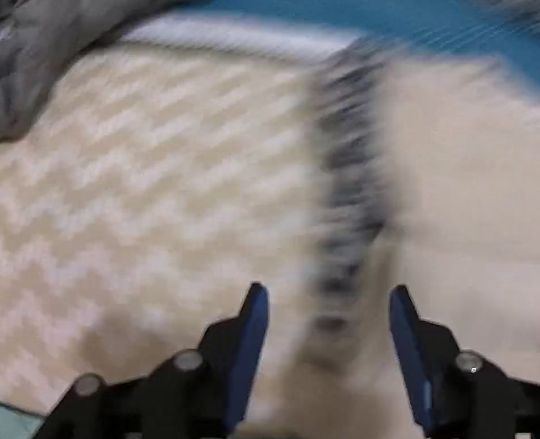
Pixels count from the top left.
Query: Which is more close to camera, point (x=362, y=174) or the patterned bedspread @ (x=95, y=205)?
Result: patterned bedspread @ (x=95, y=205)
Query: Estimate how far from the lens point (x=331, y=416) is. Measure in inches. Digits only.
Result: 6
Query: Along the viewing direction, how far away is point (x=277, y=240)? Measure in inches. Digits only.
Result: 8
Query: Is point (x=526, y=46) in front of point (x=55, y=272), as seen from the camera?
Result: No.
